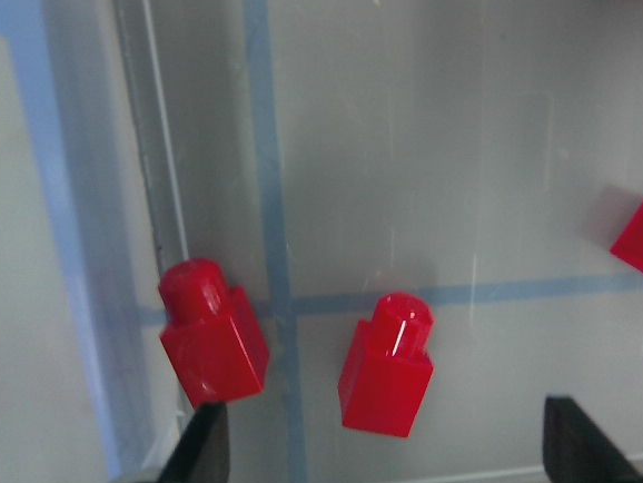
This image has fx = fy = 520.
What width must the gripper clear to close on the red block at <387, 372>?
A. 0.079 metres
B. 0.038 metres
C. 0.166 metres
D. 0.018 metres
B

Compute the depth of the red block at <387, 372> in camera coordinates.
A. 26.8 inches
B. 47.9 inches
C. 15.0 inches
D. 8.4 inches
D

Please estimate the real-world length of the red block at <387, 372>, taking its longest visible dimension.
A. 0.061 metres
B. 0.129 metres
A

